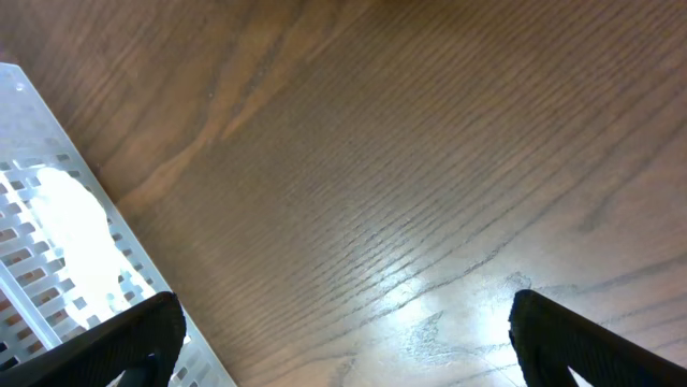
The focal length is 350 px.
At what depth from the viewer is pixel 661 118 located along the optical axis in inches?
7.04

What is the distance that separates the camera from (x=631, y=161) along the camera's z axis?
18.7 centimetres

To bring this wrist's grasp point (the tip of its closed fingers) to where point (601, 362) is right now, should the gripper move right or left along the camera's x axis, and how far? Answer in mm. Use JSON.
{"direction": "right", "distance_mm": 50}

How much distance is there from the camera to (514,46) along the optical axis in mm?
184

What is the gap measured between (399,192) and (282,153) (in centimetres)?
7.9

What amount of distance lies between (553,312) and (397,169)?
14.0cm

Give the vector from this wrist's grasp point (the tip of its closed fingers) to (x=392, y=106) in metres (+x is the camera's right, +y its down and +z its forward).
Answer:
(0.031, -0.085, 0.111)

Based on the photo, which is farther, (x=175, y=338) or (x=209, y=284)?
(x=209, y=284)

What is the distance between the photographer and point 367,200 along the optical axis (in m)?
0.22

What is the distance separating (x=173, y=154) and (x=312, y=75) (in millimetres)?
115

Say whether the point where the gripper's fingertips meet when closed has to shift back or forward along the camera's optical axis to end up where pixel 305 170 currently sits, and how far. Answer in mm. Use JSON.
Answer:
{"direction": "forward", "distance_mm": 132}

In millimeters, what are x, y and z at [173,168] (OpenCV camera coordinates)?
(-119, -17, 247)

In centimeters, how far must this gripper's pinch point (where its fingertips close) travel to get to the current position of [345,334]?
17.4

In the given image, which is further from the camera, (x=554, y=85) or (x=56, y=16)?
(x=56, y=16)

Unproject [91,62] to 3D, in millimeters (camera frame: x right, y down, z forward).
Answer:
(-173, -90, 239)

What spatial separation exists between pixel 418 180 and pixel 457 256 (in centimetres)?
5.6

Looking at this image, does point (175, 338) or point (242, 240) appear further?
point (242, 240)

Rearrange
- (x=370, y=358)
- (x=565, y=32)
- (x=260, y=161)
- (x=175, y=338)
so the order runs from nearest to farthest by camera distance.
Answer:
1. (x=175, y=338)
2. (x=565, y=32)
3. (x=260, y=161)
4. (x=370, y=358)

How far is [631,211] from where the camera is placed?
193 millimetres

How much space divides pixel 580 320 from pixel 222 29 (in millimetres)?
227

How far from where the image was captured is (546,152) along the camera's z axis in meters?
0.19

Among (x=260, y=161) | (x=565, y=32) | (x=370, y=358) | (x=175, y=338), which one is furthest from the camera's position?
(x=370, y=358)

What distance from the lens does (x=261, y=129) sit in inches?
8.90

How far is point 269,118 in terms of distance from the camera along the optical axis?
22.3cm

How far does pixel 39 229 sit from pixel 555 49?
1.025 feet

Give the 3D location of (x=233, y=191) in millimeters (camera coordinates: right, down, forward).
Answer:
(-74, 0, 242)

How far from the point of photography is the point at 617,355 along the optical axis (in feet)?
0.20
